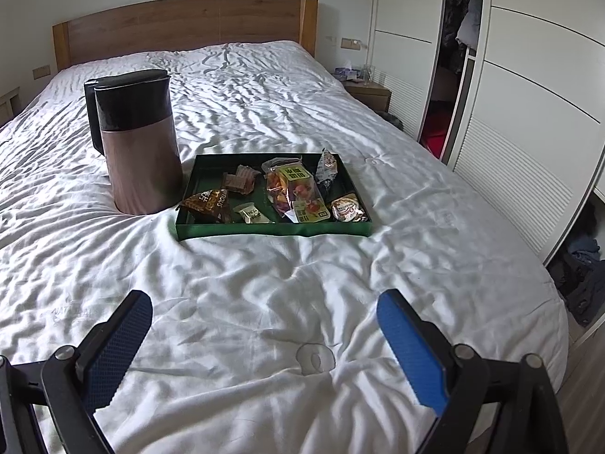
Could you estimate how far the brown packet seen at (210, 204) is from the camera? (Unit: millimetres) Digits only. 437
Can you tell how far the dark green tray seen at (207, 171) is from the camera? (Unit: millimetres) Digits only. 577
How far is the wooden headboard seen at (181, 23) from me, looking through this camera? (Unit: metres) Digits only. 1.505
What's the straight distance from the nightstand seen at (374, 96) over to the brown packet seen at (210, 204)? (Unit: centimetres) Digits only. 175.1
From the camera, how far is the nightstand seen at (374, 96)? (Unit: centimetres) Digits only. 175.4
